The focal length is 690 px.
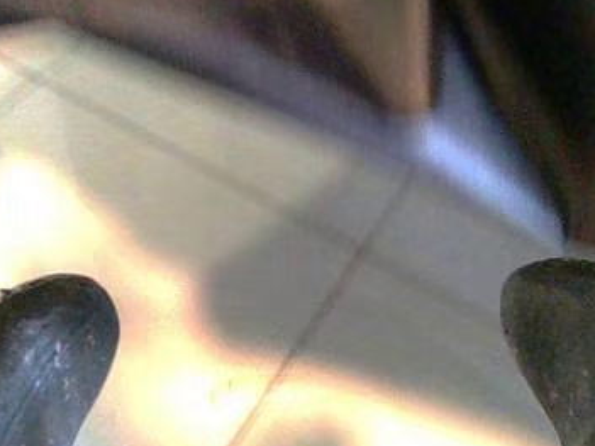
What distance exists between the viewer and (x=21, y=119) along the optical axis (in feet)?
3.057

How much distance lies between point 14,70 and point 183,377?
557mm

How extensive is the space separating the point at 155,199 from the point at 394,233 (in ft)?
1.036

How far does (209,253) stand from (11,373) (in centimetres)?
77.8

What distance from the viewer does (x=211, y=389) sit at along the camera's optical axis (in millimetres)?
729

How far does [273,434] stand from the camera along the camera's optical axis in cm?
70.7

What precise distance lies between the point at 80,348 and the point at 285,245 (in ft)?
2.582

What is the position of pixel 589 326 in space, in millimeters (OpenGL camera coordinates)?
(33, -12, -81)

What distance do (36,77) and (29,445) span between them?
101.8cm

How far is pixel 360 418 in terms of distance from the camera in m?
0.735

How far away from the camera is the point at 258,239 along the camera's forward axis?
0.868 meters

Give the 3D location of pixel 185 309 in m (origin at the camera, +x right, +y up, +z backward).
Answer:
(-0.130, -0.100, -0.787)

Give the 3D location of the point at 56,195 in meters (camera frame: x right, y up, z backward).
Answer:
(-0.307, 0.035, -0.856)

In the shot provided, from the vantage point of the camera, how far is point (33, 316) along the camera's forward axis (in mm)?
78

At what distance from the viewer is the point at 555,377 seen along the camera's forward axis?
0.087m

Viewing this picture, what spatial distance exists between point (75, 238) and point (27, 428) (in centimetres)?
79.3

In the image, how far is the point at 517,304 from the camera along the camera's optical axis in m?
0.099

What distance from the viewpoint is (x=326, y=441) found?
2.329 ft
